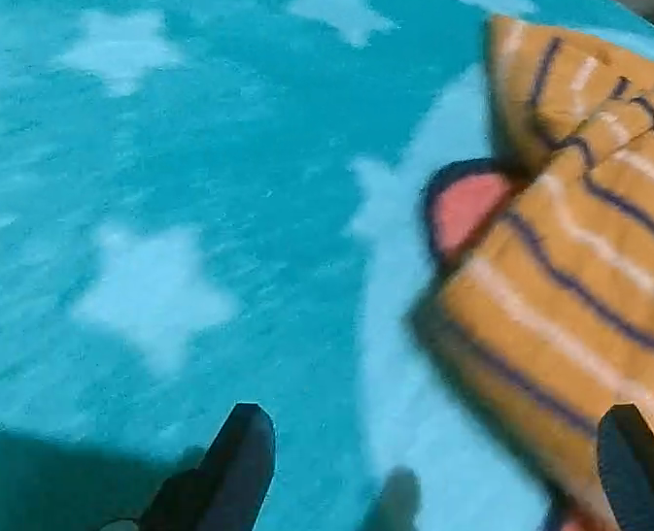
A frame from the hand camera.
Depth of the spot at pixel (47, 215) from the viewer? about 0.210 m
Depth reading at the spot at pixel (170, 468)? about 0.183 m
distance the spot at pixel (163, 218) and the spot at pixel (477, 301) about 0.118 m
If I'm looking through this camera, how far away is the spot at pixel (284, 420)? about 0.198 m
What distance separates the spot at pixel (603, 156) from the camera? about 0.214 m
